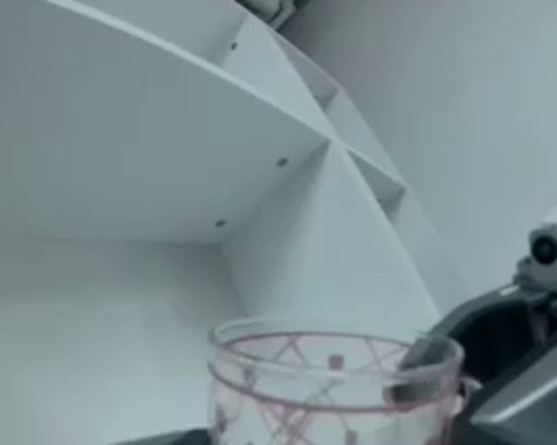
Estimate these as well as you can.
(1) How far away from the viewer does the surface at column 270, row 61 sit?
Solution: 20.4 in.
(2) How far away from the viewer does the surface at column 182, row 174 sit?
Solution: 14.8 in.
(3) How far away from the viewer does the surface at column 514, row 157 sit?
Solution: 31.2 in.
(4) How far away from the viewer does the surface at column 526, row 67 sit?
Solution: 31.6 in.
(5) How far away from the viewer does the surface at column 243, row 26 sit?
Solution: 22.8 in.
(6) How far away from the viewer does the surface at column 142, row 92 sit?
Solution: 10.6 in.
